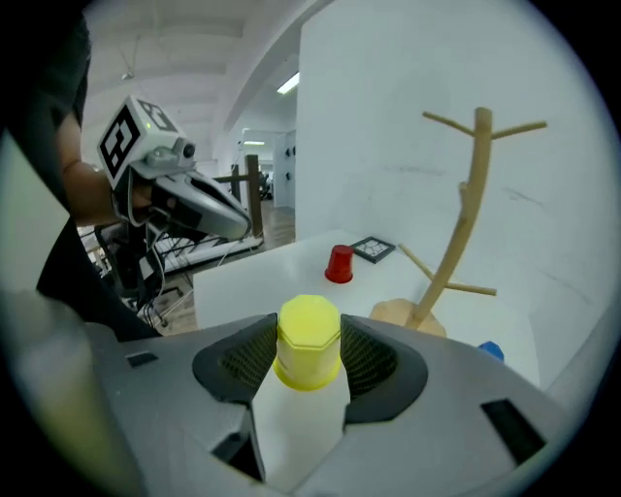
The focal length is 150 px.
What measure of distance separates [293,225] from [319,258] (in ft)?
9.283

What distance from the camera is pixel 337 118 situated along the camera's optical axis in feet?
1.711

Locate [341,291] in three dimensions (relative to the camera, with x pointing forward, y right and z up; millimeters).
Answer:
(324, 71, -105)

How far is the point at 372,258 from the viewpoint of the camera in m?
0.430

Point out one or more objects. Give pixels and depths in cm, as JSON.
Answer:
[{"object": "upturned yellow cup", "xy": [309, 340], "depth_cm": 9.9}]

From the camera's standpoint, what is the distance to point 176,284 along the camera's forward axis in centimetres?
133.0

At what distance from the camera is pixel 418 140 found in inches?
12.86

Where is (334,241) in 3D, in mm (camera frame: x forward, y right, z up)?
(567, 94, 20)

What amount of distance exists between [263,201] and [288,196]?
4.032ft

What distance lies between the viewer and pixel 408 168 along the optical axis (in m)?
0.387

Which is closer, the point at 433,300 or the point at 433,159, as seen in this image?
the point at 433,300

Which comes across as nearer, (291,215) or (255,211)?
(255,211)

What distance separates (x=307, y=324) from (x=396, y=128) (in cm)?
59.4

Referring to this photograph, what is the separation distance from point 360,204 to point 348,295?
0.405 metres

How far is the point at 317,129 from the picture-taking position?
62.5 cm

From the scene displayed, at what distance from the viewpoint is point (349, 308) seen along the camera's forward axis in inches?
11.06

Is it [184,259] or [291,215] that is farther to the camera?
[291,215]

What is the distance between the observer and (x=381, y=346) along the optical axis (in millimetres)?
66
